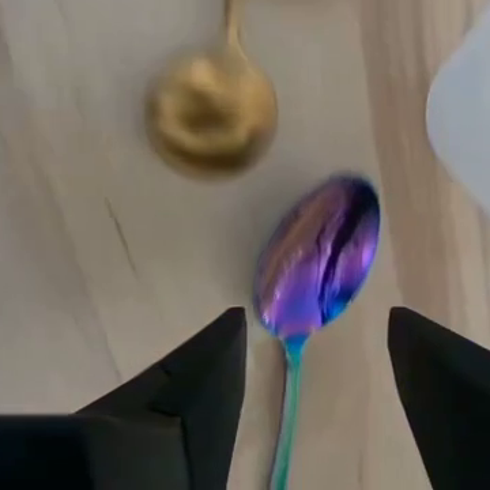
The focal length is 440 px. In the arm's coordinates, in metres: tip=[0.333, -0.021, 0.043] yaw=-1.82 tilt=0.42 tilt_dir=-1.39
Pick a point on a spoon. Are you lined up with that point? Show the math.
Spoon: at (211, 101)
Where the gripper would land: (275, 284)
Error right in the picture ≈ -0.018 m
Error up in the picture ≈ 0.056 m
Picture right, in the arm's axes = (cos(yaw), sin(yaw)) = (cos(-1.82), sin(-1.82)) = (-0.247, -0.969)
Picture up, in the arm's axes = (-sin(yaw), cos(yaw)) = (0.969, -0.247)
Move = error right × picture right + error up × picture up = -0.018 × (-0.247, -0.969) + 0.056 × (0.969, -0.247) = (0.059, 0.004) m
Target = tip + move = (0.333, -0.021) + (0.059, 0.004) = (0.392, -0.017) m
Distance to move = √(0.059² + 0.004²) = 0.059 m
Lined up (within 0.02 m)? 0.059 ≥ 0.02, so no
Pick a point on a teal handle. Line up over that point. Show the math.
Teal handle: at (293, 345)
Where the gripper would land: (275, 284)
Error right in the picture ≈ 0.010 m
Error up in the picture ≈ -0.026 m
Picture right, in the arm's axes = (cos(yaw), sin(yaw)) = (cos(-1.82), sin(-1.82)) = (-0.247, -0.969)
Picture up, in the arm's axes = (-sin(yaw), cos(yaw)) = (0.969, -0.247)
Move = error right × picture right + error up × picture up = 0.010 × (-0.247, -0.969) + (-0.026) × (0.969, -0.247) = (-0.028, -0.003) m
Target = tip + move = (0.333, -0.021) + (-0.028, -0.003) = (0.305, -0.024) m
Distance to move = √((-0.028)² + (-0.003)²) = 0.028 m
Lined up before the move (within 0.02 m)? 0.028 ≥ 0.02, so no
